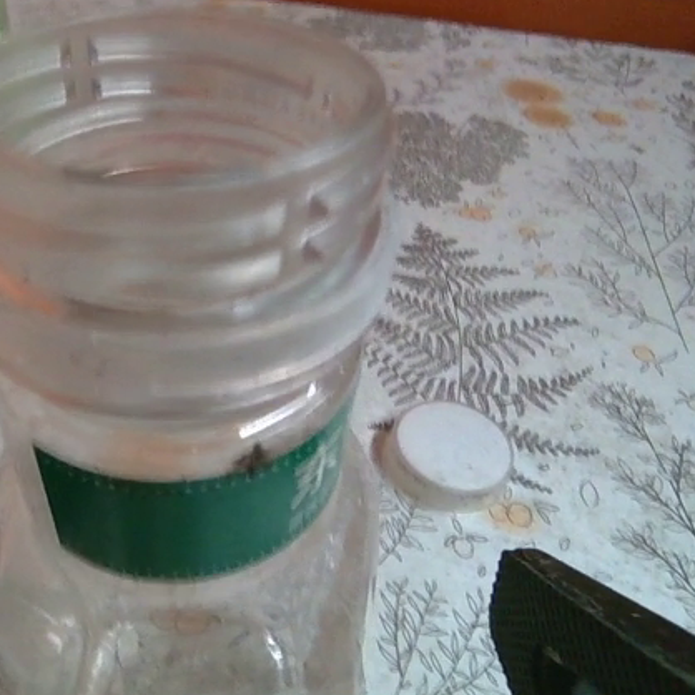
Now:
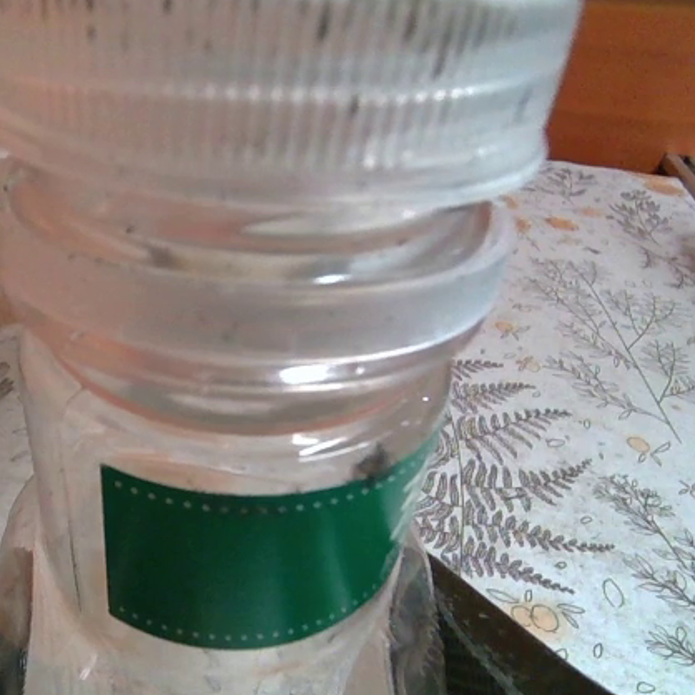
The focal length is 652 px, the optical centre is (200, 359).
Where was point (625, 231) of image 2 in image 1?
[678, 126]
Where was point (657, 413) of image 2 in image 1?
[670, 323]
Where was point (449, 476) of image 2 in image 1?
[449, 382]
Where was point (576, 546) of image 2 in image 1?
[562, 450]
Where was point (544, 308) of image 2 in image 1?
[572, 213]
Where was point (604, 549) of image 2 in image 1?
[589, 453]
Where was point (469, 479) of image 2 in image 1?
[468, 385]
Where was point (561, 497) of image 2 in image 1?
[555, 404]
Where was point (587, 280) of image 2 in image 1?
[625, 182]
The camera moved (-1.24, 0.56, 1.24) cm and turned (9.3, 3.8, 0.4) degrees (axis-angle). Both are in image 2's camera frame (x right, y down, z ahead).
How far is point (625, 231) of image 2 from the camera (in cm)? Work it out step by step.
In image 1: (678, 126)
Lens distortion: too large to triangulate
Depth by eye ≈ 42.8 cm
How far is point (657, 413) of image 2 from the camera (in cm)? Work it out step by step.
In image 1: (670, 323)
Lens distortion: too large to triangulate
Depth by eye ≈ 27.0 cm
